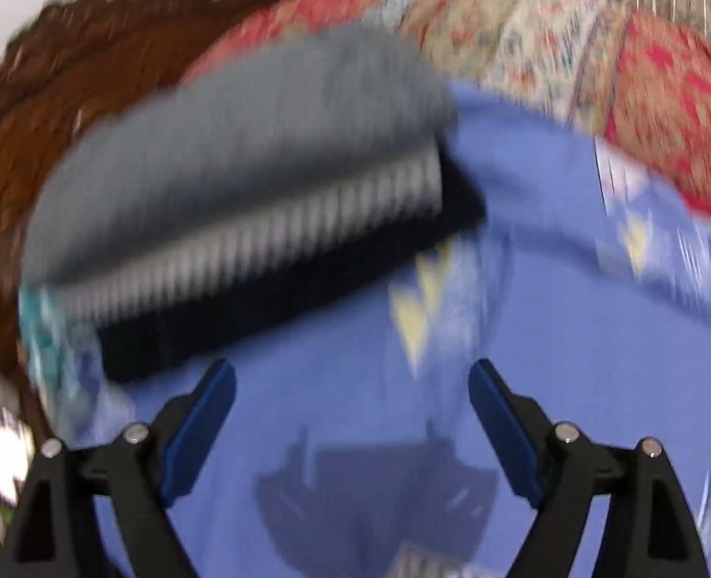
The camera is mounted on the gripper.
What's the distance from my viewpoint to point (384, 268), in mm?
Depth: 318 millimetres.

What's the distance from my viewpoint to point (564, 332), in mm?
Depth: 244 millimetres.

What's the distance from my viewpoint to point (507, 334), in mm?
Depth: 258 millimetres.

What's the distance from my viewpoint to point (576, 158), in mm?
Depth: 311 millimetres.

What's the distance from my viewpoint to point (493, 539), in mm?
Depth: 162 millimetres.

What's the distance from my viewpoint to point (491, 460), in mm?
Depth: 199 millimetres.

